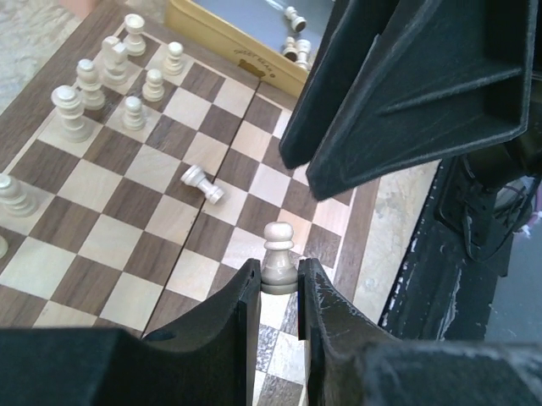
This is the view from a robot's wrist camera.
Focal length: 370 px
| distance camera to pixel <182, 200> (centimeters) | 27.8 |
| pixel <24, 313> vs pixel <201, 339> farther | pixel <24, 313> |
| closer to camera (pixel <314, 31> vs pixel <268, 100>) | pixel <268, 100> |
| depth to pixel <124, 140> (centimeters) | 27.9 |
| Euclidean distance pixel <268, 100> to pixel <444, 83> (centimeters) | 22.9 |
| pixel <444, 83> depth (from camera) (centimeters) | 12.1 |
